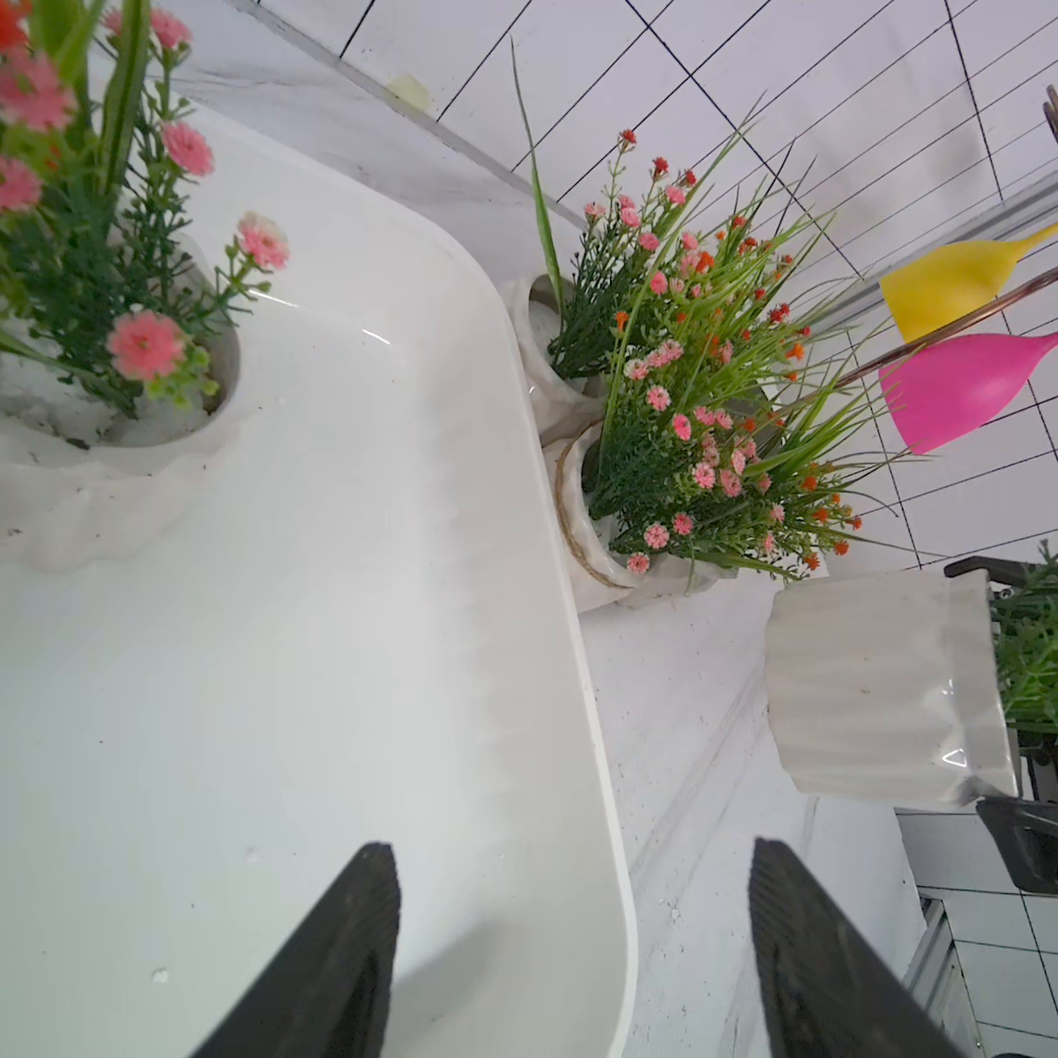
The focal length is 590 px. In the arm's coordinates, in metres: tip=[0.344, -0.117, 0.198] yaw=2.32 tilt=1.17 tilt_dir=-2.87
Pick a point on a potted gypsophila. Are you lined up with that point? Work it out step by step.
Potted gypsophila: pixel (42, 409)
Where the gripper would land, going straight down: (185, 868)
Gap right in the image ≈ -0.081 m
Gap up in the image ≈ 0.096 m
Image right, in the arm's axes = (cos(yaw), sin(yaw)) = (cos(2.32), sin(2.32)) = (-0.681, 0.732)
Image up, in the arm's axes = (-sin(yaw), cos(yaw)) = (-0.732, -0.681)
Move = gap right × image right + gap up × image up = -0.081 × (-0.681, 0.732) + 0.096 × (-0.732, -0.681) = (-0.015, -0.125) m
Goal = tip + move = (0.344, -0.117) + (-0.015, -0.125) = (0.329, -0.242) m
Distance to move = √((-0.015)² + (-0.125)²) = 0.126 m
Lined up (within 0.02 m)? 0.126 ≥ 0.02, so no
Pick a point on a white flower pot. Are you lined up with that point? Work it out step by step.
White flower pot: pixel (889, 729)
Where the gripper would land, going straight down: (185, 868)
Gap right in the image ≈ 0.176 m
Gap up in the image ≈ 0.042 m
Image right, in the arm's axes = (cos(yaw), sin(yaw)) = (cos(2.32), sin(2.32)) = (-0.681, 0.732)
Image up, in the arm's axes = (-sin(yaw), cos(yaw)) = (-0.732, -0.681)
Move = gap right × image right + gap up × image up = 0.176 × (-0.681, 0.732) + 0.042 × (-0.732, -0.681) = (-0.151, 0.100) m
Goal = tip + move = (0.344, -0.117) + (-0.151, 0.100) = (0.193, -0.017) m
Distance to move = √((-0.151)² + 0.100²) = 0.181 m
Lined up (within 0.02 m)? 0.181 ≥ 0.02, so no
